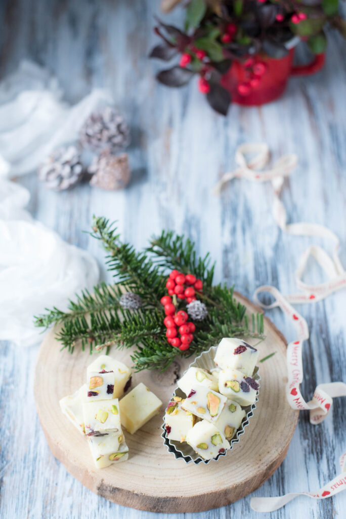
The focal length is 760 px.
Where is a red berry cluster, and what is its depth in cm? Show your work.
Location: (180, 316)
Edges: (179, 348), (181, 274)
Apparent span = sqrt((181 - 179)^2 + (348 - 274)^2) = 74 px
Physical span: about 5.9 cm
Depth = focal length * physical span / apparent span = 760 * 5.9 / 74 = 60.6 cm
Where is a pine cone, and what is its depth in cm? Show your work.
Location: (105, 131)
Edges: (80, 134), (128, 127)
Apparent span = sqrt((128 - 80)^2 + (134 - 127)^2) = 49 px
Physical span: about 5.2 cm
Depth = focal length * physical span / apparent span = 760 * 5.2 / 49 = 80.7 cm
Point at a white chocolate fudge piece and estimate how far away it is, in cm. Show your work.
Location: (138, 407)
Edges: (126, 428), (149, 390)
Apparent span = sqrt((149 - 126)^2 + (428 - 390)^2) = 44 px
Physical span: about 3.4 cm
Depth = focal length * physical span / apparent span = 760 * 3.4 / 44 = 58.7 cm
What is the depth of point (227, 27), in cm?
75.0
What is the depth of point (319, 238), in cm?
73.8
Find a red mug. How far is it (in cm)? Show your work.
Location: (267, 78)
Edges: (228, 90), (323, 61)
Apparent span = sqrt((323 - 228)^2 + (90 - 61)^2) = 99 px
Physical span: about 10.7 cm
Depth = focal length * physical span / apparent span = 760 * 10.7 / 99 = 82.1 cm
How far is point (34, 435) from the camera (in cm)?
63.3
